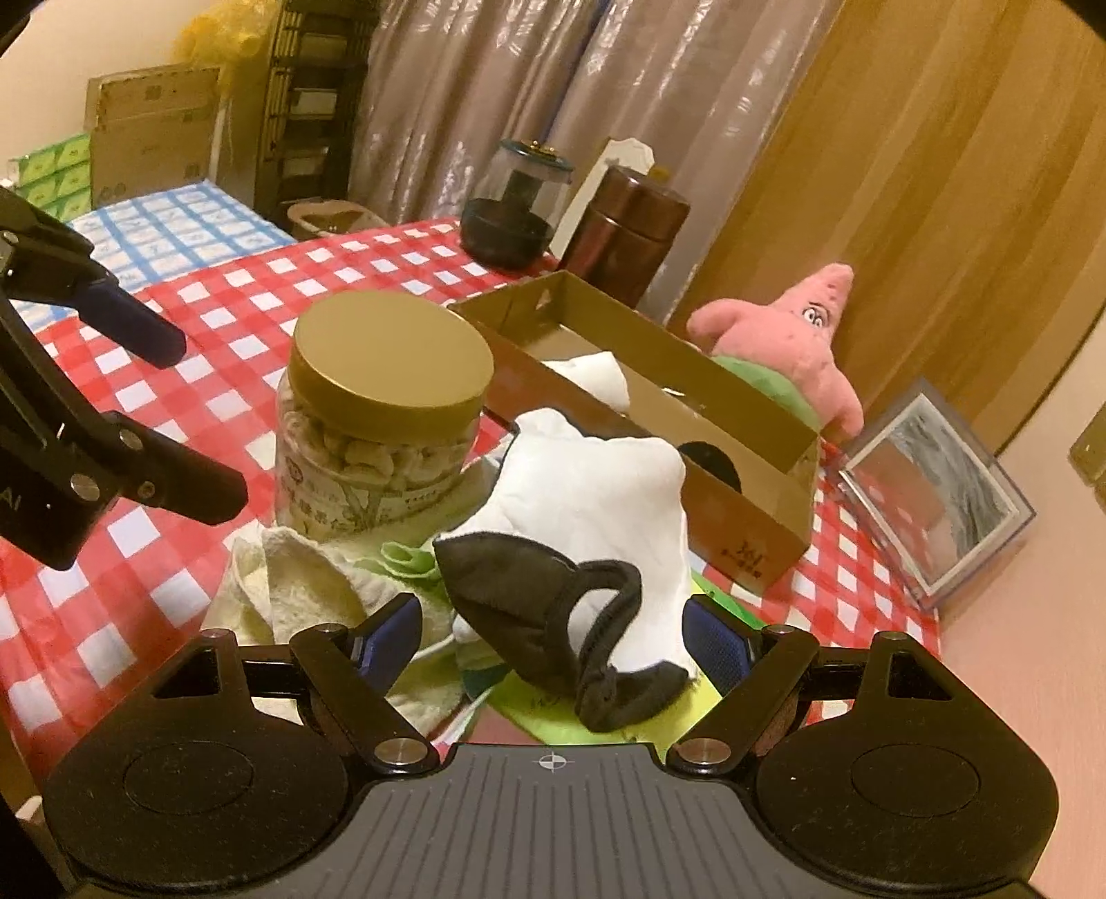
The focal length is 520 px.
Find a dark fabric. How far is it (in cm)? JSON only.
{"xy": [509, 585], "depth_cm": 14.4}
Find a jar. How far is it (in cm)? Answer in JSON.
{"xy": [381, 388], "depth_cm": 18.7}
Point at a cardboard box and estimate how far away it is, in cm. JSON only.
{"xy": [754, 532], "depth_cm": 35.2}
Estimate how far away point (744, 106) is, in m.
1.099
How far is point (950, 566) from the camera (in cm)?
42.6
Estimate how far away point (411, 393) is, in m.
0.192
